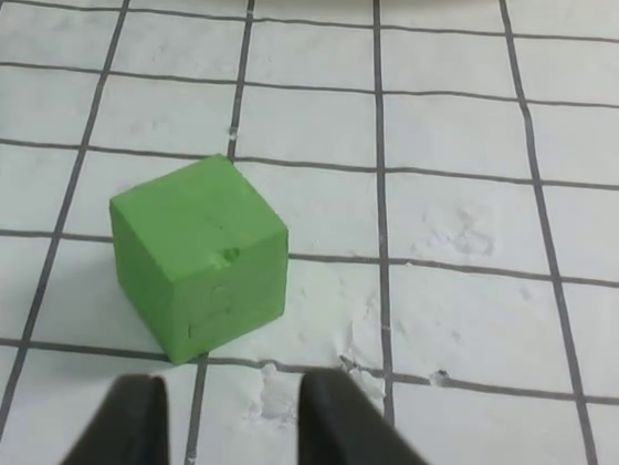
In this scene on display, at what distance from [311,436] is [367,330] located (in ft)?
0.589

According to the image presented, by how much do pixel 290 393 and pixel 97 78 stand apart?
15.0 cm

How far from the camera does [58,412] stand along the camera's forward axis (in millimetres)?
257

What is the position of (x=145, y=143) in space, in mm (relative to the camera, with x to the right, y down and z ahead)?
(-55, -30, 333)

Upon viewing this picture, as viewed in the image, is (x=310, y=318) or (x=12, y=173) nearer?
(x=310, y=318)

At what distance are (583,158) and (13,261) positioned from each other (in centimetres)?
18.8

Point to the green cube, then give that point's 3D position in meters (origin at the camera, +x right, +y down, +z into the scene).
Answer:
(199, 258), at (-0.027, 0.007, 0.249)

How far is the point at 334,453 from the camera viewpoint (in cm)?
9.5

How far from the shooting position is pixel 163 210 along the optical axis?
26.0 centimetres

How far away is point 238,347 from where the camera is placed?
10.88 inches

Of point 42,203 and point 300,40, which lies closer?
point 42,203

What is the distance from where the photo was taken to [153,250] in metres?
0.249

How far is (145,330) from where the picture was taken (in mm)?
278

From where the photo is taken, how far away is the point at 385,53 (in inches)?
14.89

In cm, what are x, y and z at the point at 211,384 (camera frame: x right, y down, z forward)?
(-2.6, 4.0, 26.7)

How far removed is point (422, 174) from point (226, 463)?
4.93 inches

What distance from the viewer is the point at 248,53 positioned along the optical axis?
1.221ft

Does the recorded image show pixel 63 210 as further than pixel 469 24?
No
